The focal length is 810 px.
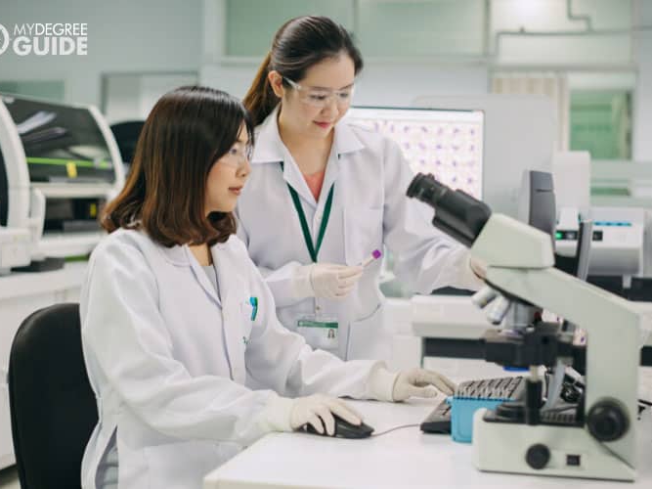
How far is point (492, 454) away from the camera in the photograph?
105 centimetres

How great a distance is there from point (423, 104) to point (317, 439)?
2.02m

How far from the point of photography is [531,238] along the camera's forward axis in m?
1.04

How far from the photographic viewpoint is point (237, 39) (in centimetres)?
605

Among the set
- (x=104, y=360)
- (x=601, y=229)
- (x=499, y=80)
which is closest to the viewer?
(x=104, y=360)

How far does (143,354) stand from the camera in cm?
120

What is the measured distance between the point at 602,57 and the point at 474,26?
0.93 meters

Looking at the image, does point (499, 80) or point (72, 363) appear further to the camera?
point (499, 80)

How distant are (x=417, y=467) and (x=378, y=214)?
862 millimetres

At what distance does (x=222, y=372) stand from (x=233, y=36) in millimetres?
5022

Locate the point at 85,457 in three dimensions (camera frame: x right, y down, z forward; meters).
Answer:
(-0.39, 0.34, 1.31)

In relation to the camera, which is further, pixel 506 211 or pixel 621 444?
pixel 506 211

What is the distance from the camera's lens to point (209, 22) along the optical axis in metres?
6.02

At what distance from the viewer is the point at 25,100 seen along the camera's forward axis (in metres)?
3.33

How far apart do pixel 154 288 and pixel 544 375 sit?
0.68 metres

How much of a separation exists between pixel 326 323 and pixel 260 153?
1.33 ft

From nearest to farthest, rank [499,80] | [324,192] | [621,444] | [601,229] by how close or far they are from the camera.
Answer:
[621,444], [324,192], [601,229], [499,80]

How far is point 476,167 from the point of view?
278cm

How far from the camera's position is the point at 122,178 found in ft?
12.5

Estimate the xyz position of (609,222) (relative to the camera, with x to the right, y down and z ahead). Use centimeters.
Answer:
(98, -8, 278)

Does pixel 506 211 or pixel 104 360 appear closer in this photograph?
pixel 104 360

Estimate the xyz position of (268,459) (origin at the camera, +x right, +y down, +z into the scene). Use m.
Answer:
(-0.08, 0.29, 1.08)

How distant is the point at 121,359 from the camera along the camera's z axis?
1199 millimetres
